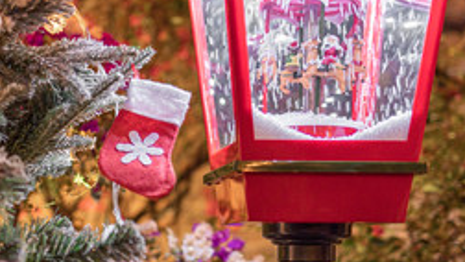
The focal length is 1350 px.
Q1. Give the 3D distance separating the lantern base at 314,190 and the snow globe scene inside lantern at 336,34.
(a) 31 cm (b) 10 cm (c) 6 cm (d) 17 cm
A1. d

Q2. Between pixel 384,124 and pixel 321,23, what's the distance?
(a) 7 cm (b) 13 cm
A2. b

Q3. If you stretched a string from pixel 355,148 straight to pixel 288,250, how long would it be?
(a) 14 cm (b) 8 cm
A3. a

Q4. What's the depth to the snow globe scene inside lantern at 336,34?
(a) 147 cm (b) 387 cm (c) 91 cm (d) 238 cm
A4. a

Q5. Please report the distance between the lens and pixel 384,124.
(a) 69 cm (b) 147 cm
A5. b

